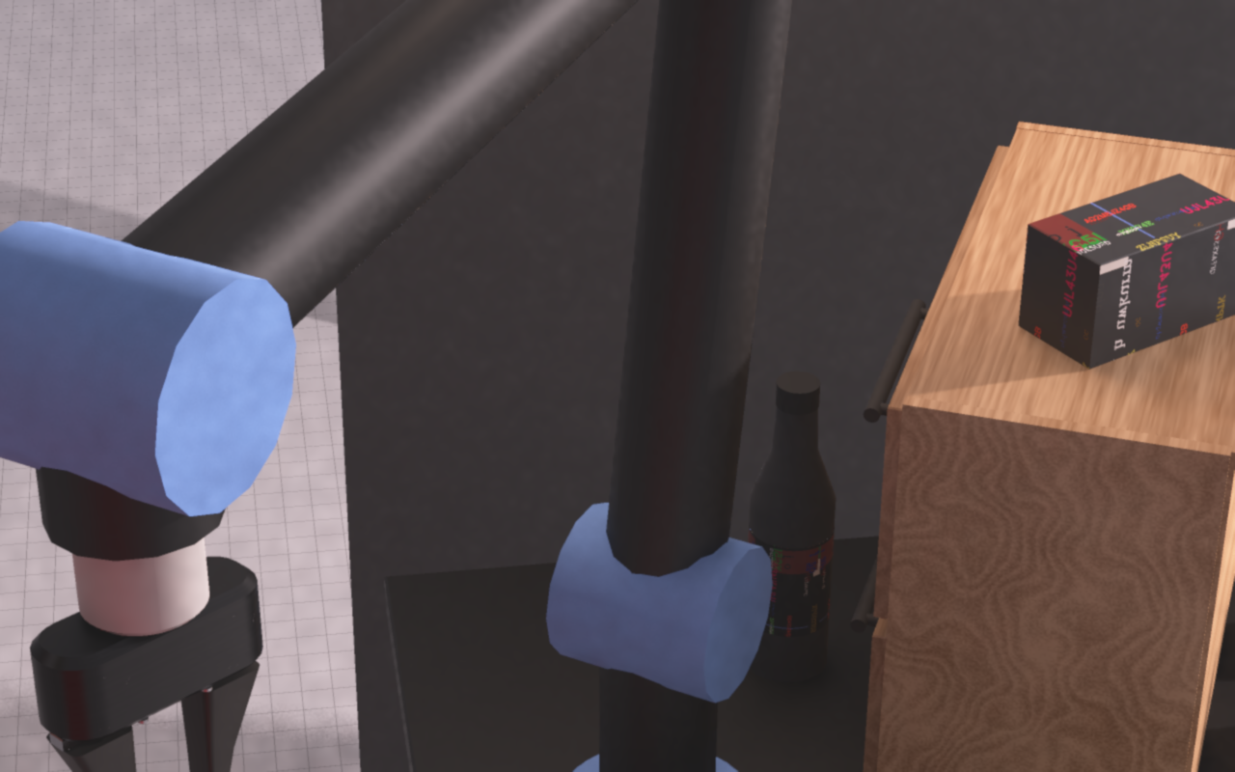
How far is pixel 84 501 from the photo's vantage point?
3.645 feet

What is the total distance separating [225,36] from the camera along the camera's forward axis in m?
4.665

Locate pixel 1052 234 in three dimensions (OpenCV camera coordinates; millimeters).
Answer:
(262, -92, 1650)

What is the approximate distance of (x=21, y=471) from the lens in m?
3.471

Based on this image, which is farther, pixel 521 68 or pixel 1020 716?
pixel 1020 716

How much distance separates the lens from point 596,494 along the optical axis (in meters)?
2.457

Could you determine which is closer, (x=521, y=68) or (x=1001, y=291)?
(x=521, y=68)

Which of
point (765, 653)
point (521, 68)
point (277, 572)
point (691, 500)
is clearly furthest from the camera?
point (277, 572)

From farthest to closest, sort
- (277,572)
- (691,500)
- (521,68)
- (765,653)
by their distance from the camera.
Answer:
(277,572), (765,653), (691,500), (521,68)

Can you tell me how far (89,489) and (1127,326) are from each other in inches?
29.96

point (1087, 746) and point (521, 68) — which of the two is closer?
point (521, 68)

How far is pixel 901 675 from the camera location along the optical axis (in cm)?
171.3

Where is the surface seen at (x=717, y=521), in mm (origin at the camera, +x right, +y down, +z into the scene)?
(60, 82, 1657)

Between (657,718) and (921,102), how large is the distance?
786 millimetres

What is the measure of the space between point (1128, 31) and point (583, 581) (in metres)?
0.881

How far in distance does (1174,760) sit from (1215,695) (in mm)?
275

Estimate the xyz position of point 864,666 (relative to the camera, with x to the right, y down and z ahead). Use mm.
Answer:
(178, 202, 1973)

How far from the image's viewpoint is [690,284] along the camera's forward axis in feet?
5.220

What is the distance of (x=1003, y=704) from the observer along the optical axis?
1.701 m

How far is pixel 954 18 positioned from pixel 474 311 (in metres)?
0.474

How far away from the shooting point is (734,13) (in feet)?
5.035

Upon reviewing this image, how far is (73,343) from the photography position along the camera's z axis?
107.5cm

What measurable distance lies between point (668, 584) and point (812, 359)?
31.21 inches
